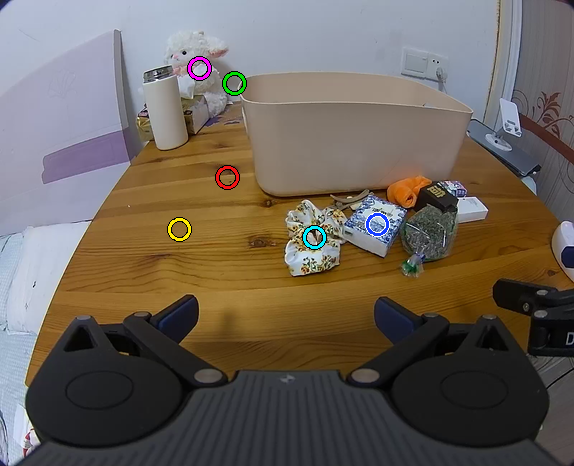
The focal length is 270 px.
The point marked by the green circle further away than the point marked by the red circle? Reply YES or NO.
YES.
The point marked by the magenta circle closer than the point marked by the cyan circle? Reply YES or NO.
NO.
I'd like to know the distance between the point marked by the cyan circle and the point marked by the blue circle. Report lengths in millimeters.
61
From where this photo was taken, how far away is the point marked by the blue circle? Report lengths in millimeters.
244
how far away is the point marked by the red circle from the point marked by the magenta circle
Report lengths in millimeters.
336
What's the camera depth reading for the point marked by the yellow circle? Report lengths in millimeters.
279
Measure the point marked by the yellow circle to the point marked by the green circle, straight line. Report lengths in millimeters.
535
